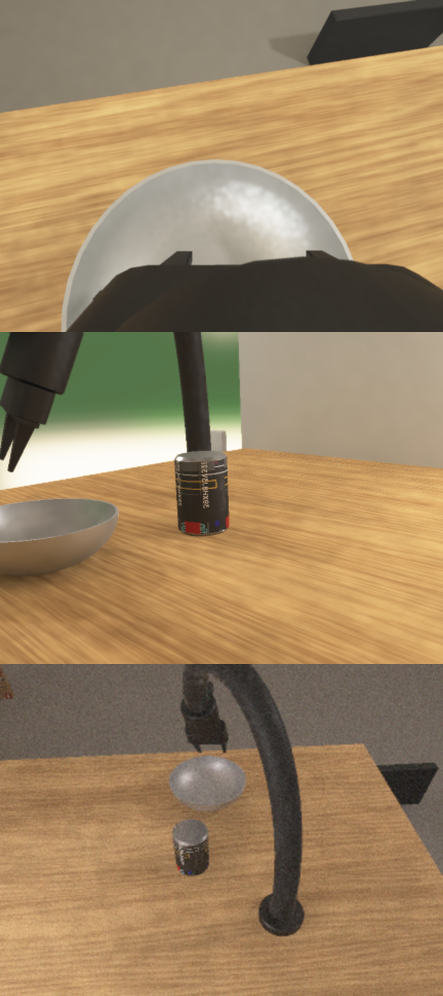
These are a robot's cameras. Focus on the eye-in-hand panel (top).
1. Check whether the distance from the camera to the bowl @ (x=201, y=223) exceeds 59 centimeters.
no
2. Which one is less deep in the scene, the spot at pixel (x=197, y=64) or the spot at pixel (x=330, y=101)? Answer in a sentence.
The spot at pixel (x=330, y=101) is closest.
3. Quick one: the spot at pixel (x=334, y=245) nearer the lens than the spot at pixel (x=28, y=22)?
yes
4. How far back from the lens is the spot at pixel (x=113, y=25)? Tell me briefly.
Close to 135 centimeters.
5. Estimate the distance from the camera to the spot at pixel (x=92, y=13). Tell me briefly.
Roughly 136 centimeters from the viewpoint.
